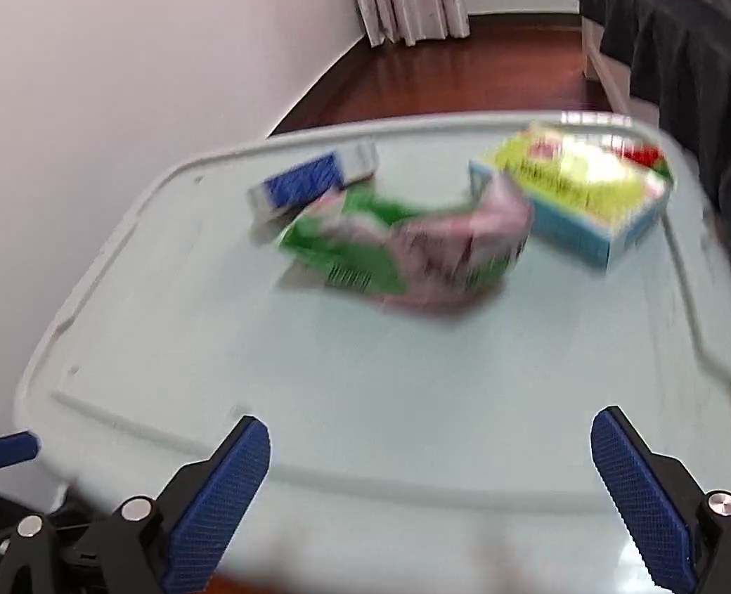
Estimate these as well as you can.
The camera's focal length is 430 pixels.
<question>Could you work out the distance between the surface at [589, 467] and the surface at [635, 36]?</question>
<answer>Straight line: 0.661 m.</answer>
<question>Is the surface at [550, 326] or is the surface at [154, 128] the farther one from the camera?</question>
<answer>Farther: the surface at [154, 128]</answer>
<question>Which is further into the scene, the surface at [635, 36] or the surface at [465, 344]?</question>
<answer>The surface at [635, 36] sits farther back.</answer>
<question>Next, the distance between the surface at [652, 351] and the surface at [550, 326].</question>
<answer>Somewhere around 0.068 m.</answer>
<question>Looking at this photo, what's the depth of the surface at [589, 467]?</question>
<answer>It's 0.185 m away.</answer>
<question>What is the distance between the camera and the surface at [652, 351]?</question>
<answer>Somewhere near 0.214 m.</answer>
